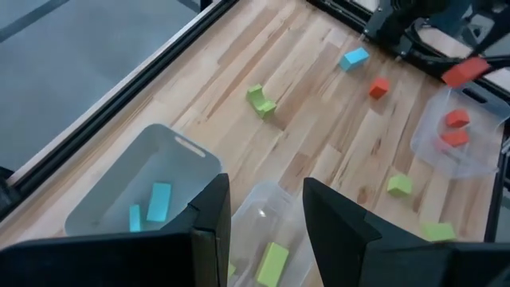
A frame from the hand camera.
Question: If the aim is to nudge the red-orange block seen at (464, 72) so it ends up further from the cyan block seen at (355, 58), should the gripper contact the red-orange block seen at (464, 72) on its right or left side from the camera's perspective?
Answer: Left.

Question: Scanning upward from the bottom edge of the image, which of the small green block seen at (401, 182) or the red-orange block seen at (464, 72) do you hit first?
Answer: The small green block.

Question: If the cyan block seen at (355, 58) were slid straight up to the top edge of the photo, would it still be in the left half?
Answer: No.

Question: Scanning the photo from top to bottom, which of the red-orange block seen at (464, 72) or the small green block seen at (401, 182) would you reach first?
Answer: The red-orange block.

